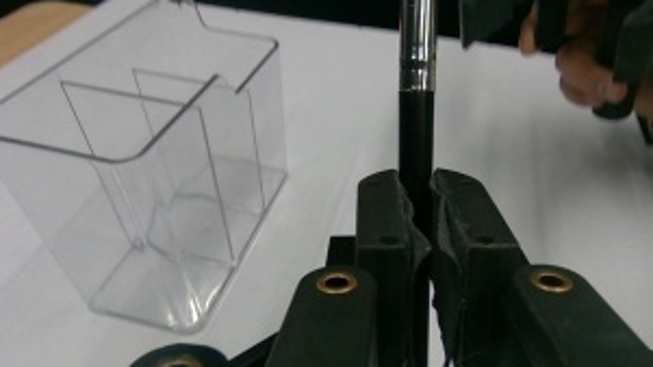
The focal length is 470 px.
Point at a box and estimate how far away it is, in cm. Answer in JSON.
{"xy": [142, 159], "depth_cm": 15.0}
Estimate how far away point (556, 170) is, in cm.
33.2
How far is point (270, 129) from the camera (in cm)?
25.4
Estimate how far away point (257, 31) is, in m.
0.438
